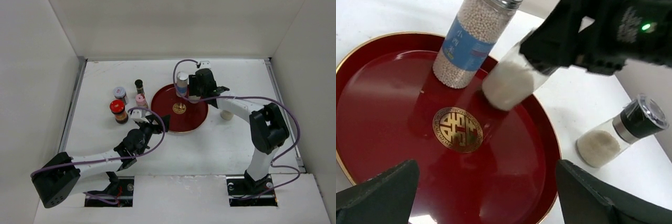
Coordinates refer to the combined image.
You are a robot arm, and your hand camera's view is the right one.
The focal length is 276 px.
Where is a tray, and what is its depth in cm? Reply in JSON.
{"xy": [380, 125], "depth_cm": 30.2}
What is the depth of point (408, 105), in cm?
33.5
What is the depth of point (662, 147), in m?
0.701
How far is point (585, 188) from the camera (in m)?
0.102
